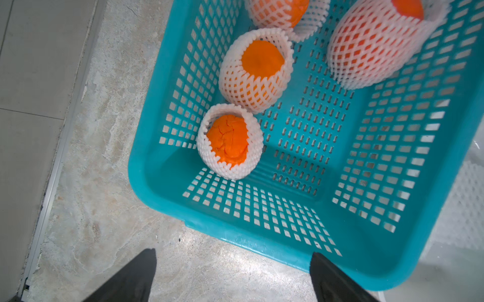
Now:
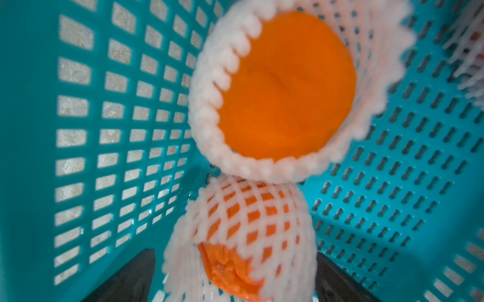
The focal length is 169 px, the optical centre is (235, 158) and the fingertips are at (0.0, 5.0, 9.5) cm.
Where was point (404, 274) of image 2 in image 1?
[329, 181]
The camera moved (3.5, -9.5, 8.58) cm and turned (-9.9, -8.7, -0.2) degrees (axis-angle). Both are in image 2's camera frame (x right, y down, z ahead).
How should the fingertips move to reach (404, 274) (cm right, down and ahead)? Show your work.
Match in image 1: (329, 181)
Lens distortion: small
Without the rotation = (329, 181) rotated by (9.9, 8.7, 0.2) degrees = (365, 153)
Disparity in y = 153 - 274 = -121 px
Pixels from centre = 153 - 158 = -5 px
Depth = (focal length × move down - pixels from centre × move ahead) / disparity = (169 × (-9.5) - (-5) × 8.58) / (-121) = (-1605.5 - (-42.9)) / (-121) = -1562.6 / (-121) = 12.9 cm
Right of the camera ≈ 13.0 cm
Down from the camera ≈ 8.3 cm
Offset = (right, down, depth) - fingertips = (13.0, 8.3, 12.9) - (0.0, 5.0, 9.5) = (13.0, 3.3, 3.4) cm
If I closed now, would that point be between the fingertips? no
